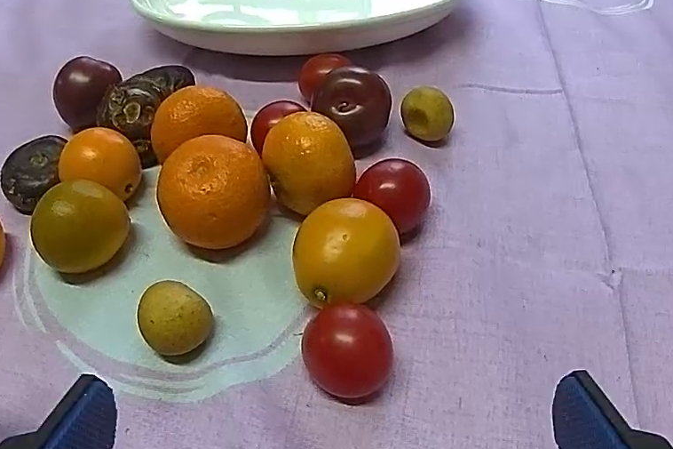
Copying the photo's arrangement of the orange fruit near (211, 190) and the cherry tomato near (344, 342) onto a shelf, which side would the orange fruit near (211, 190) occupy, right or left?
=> left
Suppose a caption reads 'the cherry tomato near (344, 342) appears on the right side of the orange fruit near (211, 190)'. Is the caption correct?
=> yes
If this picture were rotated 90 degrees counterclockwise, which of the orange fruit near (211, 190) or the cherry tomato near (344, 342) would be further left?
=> the orange fruit
